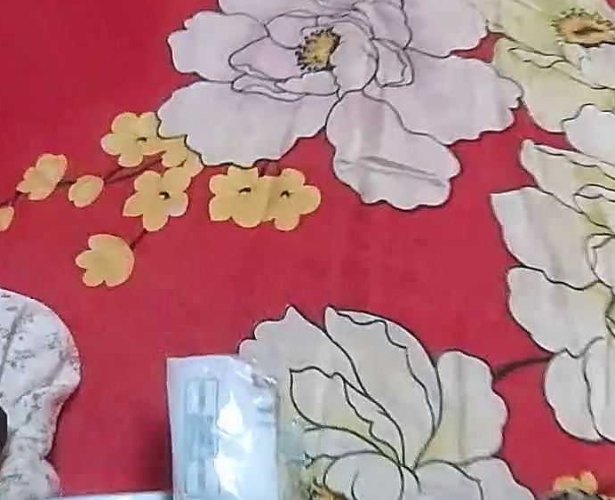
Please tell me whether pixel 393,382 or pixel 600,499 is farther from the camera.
pixel 393,382

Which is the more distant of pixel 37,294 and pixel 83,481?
pixel 37,294

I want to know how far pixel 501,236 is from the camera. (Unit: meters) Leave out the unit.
0.193

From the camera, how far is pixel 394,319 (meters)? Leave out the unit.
0.178

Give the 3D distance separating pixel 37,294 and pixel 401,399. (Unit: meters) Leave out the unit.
0.136

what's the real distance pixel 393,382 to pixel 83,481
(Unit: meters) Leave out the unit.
0.106

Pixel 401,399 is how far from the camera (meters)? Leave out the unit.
0.164

